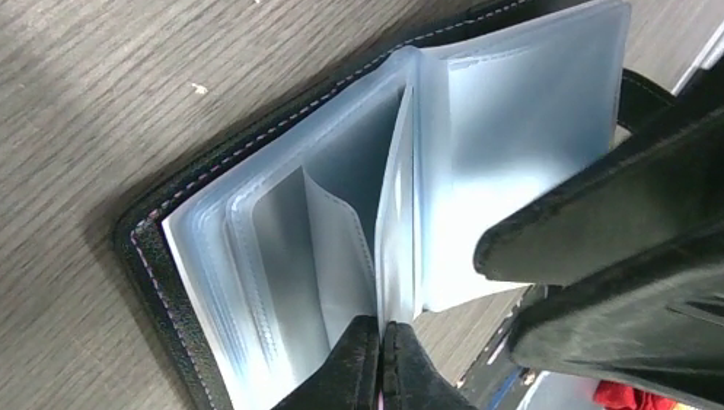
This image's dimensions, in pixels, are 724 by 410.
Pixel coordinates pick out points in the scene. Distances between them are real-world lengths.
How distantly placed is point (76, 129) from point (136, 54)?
1.5 centimetres

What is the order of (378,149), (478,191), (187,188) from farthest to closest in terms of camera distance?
(478,191) → (378,149) → (187,188)

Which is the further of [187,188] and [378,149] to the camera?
[378,149]

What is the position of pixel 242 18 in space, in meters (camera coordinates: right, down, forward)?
(-0.022, -0.034, 0.118)

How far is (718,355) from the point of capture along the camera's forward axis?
0.467 feet

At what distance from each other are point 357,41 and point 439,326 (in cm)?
13.8

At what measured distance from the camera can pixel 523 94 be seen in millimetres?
162

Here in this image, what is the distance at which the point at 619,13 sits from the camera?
16.5 centimetres

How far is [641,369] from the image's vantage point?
14.1 centimetres

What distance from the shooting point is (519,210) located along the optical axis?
156 mm

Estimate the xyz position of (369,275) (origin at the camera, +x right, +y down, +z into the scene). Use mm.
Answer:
(2, 16, 141)

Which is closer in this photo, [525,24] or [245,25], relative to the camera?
[245,25]

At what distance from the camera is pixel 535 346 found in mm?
133

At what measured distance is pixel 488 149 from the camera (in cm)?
16.5

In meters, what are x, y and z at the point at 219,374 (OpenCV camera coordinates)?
(-0.033, 0.039, 0.144)

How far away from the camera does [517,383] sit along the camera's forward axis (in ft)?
1.189

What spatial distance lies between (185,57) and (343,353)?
2.32 inches

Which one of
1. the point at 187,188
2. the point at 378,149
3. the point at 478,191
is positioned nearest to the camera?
the point at 187,188

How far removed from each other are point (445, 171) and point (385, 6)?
4.2 centimetres

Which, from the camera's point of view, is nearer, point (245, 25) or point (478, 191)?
point (245, 25)

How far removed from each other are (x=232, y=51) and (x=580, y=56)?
94mm

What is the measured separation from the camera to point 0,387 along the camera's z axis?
0.355ft
